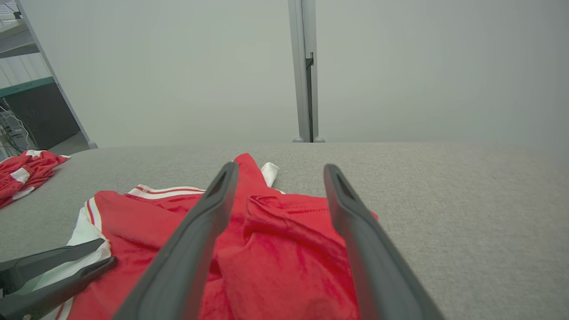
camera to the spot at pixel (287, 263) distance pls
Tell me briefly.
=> Close to 138 millimeters.
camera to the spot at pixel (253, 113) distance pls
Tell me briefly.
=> Close to 711 millimeters.
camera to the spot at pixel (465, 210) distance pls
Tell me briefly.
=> Close to 224 millimeters.
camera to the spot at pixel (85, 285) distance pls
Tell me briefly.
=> Close to 176 millimeters.
